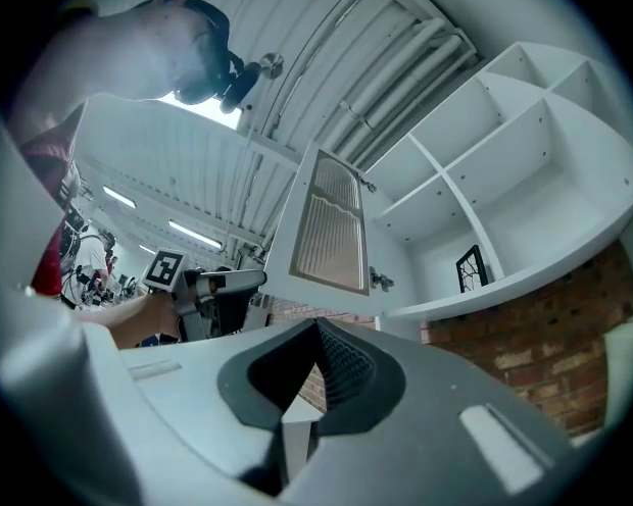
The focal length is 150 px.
point-to-point distance the point at x=232, y=292–the door at x=330, y=228	279 millimetres
which farther the point at x=447, y=336 vs the point at x=200, y=226	the point at x=200, y=226
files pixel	no files visible
depth of the point at x=224, y=124	993 millimetres
